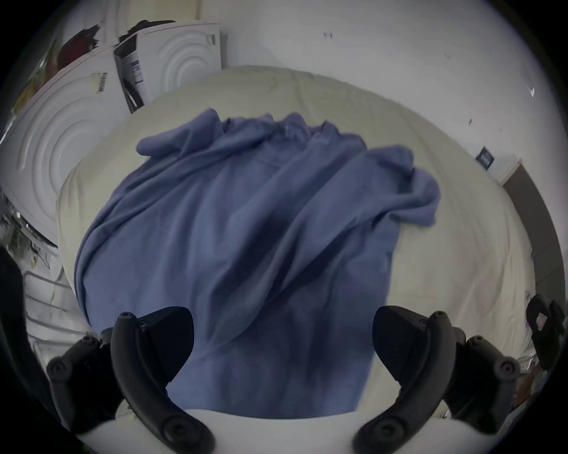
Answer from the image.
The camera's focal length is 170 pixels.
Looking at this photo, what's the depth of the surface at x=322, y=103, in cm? 30.7
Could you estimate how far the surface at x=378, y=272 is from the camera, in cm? 13.1
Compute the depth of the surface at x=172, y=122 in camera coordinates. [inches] 9.4
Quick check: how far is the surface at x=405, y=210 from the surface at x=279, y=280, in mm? 158
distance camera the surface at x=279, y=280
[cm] 12.5
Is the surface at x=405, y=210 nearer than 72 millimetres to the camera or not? No.
